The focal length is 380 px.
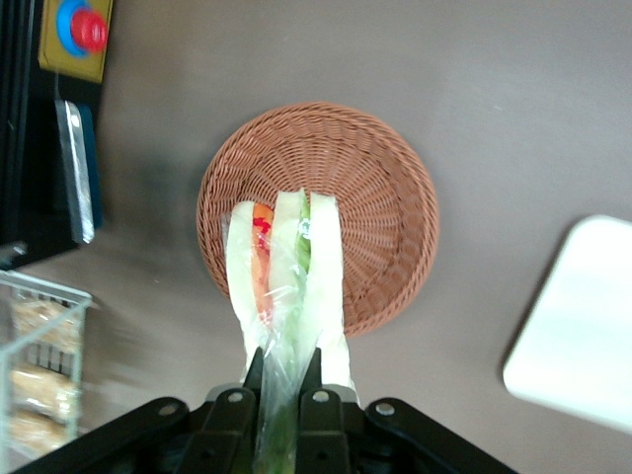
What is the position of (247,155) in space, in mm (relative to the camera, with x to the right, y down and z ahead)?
(-87, -106, 470)

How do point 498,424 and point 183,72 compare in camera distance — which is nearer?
point 183,72

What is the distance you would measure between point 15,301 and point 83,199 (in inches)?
11.42

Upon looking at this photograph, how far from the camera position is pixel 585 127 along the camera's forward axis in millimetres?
445

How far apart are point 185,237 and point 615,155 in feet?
1.821

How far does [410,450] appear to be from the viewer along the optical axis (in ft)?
0.307

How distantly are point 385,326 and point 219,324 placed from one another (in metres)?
0.245

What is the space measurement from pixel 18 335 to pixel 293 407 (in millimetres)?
666

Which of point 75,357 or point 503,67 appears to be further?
point 75,357

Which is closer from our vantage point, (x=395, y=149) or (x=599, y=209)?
(x=395, y=149)

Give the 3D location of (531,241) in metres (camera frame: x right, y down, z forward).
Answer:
(0.272, -0.001, 0.487)

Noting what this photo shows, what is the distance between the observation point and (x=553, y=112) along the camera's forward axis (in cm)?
44.4

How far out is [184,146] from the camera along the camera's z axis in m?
0.506

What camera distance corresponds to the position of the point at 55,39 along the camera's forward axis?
0.387 metres

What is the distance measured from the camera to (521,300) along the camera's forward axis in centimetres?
50.9

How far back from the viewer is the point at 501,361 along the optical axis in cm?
53.7

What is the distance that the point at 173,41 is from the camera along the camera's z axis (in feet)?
1.550

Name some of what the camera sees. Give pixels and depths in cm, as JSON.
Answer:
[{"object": "basket", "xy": [375, 211], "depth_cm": 48.3}, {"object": "sandwich", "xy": [287, 272], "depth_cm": 15.5}]
